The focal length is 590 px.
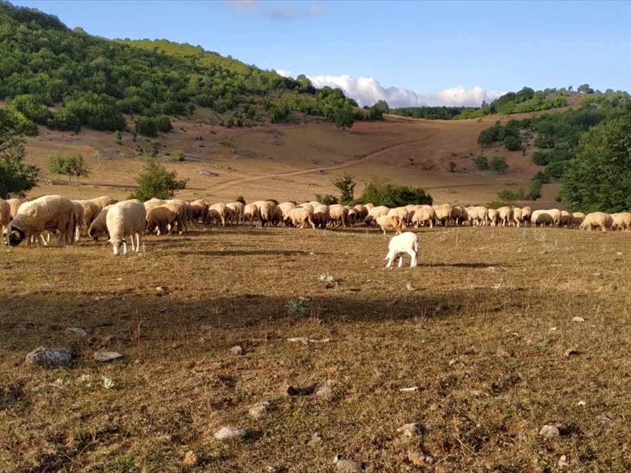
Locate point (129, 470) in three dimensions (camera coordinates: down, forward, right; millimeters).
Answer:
(1591, 4040, -1263)

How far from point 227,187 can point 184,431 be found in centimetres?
5219

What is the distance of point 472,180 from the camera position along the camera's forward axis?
75665mm

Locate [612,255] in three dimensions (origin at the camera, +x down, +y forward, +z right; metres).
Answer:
(0.59, 17.59, 9.00)

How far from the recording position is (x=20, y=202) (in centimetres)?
2178

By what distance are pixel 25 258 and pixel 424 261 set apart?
10.2m

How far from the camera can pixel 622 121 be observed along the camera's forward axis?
1676 inches

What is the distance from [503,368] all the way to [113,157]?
208 feet

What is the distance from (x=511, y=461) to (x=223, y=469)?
1985mm

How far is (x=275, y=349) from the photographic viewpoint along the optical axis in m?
6.97

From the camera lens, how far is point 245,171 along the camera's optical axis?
67.5 meters

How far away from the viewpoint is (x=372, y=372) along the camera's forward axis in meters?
6.04

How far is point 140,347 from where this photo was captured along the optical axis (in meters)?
6.98

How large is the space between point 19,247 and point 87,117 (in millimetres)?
66250

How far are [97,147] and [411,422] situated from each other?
69299 mm

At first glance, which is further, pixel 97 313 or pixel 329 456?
pixel 97 313

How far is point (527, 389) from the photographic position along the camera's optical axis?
546 cm

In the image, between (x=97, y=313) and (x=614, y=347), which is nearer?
(x=614, y=347)

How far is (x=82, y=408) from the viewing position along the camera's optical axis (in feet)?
16.8

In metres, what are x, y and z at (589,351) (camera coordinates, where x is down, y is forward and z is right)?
(1.35, 6.79, 3.20)

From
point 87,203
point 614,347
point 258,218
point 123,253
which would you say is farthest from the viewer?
point 258,218

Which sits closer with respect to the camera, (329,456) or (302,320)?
(329,456)

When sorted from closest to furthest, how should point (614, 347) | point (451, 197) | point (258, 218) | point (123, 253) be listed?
point (614, 347)
point (123, 253)
point (258, 218)
point (451, 197)
